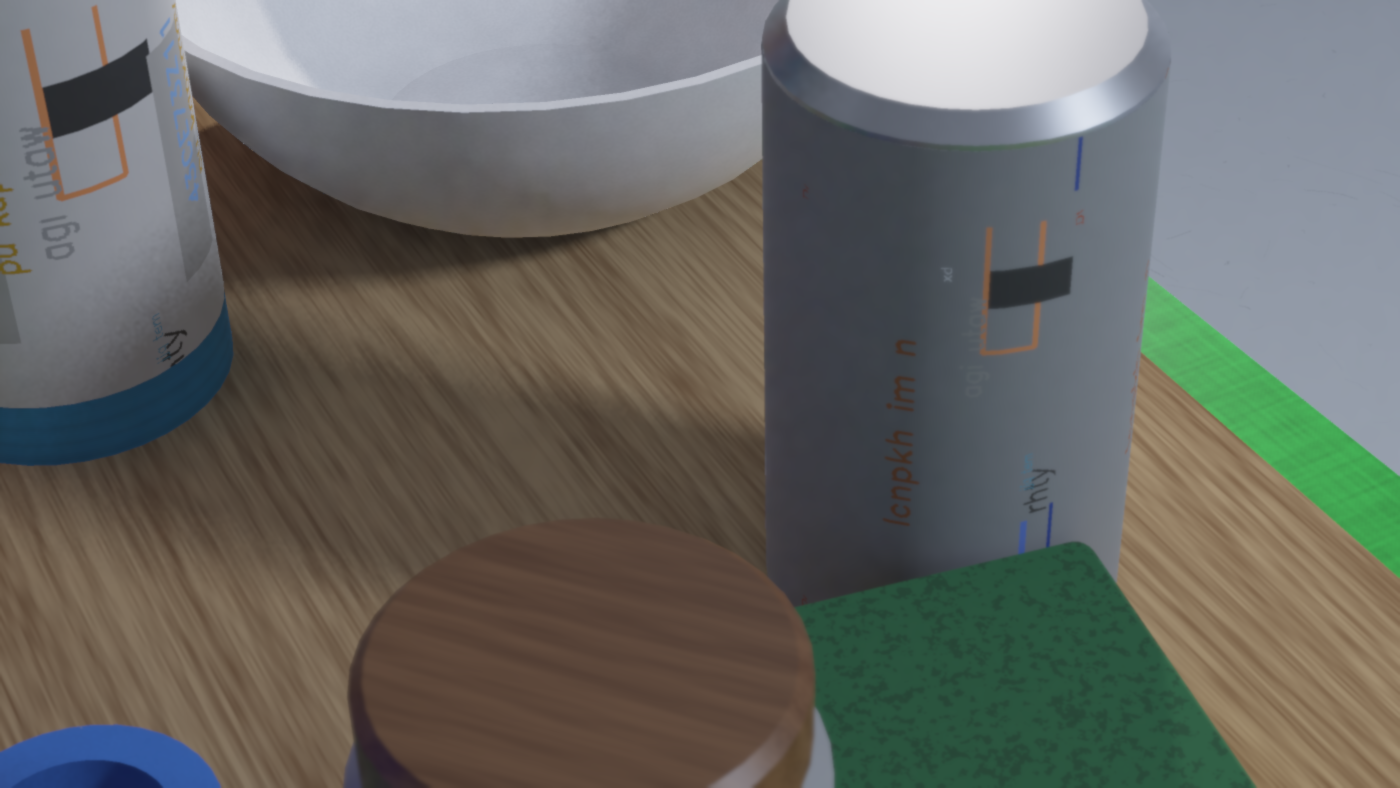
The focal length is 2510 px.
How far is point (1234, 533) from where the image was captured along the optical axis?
0.49 m

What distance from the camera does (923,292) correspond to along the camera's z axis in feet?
1.31

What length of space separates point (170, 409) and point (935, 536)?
17.6cm

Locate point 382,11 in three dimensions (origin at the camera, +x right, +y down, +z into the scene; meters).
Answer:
(-0.081, -0.097, 0.636)

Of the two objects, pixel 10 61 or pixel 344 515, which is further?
pixel 344 515

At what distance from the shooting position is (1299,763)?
0.44 m

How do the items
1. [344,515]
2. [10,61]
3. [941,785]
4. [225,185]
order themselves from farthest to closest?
[225,185] → [344,515] → [10,61] → [941,785]

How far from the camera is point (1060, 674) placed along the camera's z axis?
406 millimetres

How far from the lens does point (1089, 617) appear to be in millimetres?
417

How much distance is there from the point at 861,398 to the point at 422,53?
0.25 metres

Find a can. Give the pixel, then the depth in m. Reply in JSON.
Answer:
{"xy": [952, 279], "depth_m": 0.396}

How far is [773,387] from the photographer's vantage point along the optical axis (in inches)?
17.24

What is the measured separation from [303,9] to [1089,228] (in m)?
0.29

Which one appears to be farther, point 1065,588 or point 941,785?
point 1065,588

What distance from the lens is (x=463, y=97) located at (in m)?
0.62

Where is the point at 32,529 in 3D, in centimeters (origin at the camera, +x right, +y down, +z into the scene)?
(-13.2, 2.7, 49.7)

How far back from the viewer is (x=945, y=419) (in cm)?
41.3

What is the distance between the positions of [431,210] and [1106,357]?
0.17 meters
